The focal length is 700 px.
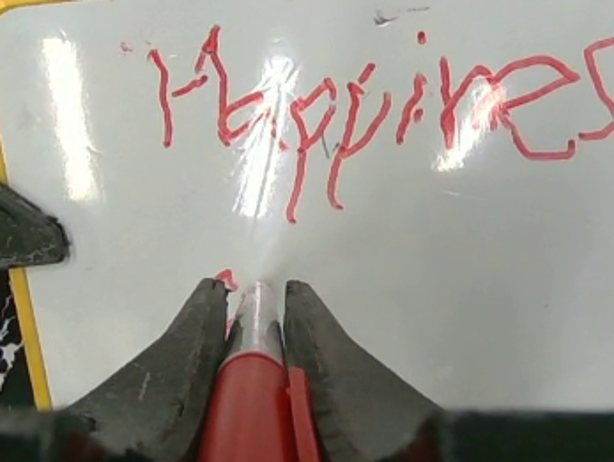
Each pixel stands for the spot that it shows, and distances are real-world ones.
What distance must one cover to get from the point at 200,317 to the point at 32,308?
13.1cm

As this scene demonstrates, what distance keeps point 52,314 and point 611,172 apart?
0.587 feet

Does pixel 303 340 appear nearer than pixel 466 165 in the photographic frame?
Yes

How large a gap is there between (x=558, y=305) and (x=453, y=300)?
3.1 cm

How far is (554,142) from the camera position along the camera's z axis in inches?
7.87

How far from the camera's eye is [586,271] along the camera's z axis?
209 mm

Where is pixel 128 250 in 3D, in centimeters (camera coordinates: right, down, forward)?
(-5.7, 0.6, 21.8)

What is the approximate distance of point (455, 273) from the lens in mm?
212

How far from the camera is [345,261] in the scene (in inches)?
8.42

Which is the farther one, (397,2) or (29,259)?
(29,259)

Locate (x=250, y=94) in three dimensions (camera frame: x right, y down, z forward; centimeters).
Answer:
(-1.7, -4.0, 20.2)

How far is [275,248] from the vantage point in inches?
8.44

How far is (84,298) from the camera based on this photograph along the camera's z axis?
0.224 meters

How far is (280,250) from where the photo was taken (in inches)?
8.44

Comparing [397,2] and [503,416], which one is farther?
[397,2]

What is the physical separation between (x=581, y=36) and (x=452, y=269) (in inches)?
2.95

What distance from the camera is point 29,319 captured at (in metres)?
0.228
